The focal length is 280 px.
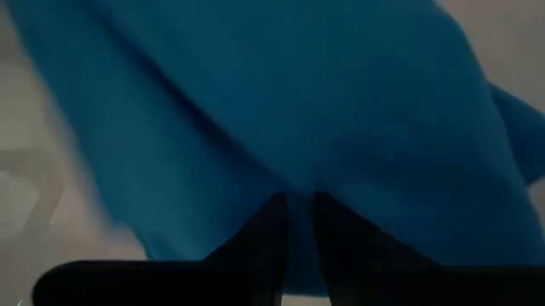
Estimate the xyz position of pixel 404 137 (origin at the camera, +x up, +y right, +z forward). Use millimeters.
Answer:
(7, 51, 106)

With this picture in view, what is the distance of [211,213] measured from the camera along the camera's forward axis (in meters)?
0.121

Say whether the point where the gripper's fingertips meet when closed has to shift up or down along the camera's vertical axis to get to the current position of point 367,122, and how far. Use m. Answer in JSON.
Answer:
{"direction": "up", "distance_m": 0.031}

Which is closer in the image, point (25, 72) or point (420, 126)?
point (420, 126)

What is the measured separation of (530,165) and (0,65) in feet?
0.923

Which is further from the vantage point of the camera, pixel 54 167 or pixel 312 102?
pixel 54 167

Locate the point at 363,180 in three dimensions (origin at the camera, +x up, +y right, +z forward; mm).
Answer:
(-11, 36, 110)

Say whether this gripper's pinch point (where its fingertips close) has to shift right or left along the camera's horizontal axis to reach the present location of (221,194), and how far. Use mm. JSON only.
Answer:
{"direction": "left", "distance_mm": 33}

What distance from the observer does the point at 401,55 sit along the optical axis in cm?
10.4

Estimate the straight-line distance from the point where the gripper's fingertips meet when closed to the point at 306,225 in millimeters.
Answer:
11

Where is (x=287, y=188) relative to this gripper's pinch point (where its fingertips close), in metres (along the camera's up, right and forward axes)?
(0.004, -0.005, 0.005)

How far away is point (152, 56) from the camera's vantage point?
0.123 m

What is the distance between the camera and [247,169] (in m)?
0.119

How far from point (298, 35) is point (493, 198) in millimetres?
96

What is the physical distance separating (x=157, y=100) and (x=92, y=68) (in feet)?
0.122

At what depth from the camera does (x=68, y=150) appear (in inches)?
6.40

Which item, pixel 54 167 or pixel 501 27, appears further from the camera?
pixel 54 167

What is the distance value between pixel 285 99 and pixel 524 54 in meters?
0.083

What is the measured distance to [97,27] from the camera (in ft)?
0.413

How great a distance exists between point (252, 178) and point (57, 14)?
12.1cm

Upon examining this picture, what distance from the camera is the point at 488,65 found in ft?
0.313

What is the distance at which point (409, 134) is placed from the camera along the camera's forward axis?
0.347ft

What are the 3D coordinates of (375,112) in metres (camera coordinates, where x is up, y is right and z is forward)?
(0.016, 0.040, 0.108)

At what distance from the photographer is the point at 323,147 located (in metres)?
0.112

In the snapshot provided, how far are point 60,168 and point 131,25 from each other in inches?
4.09
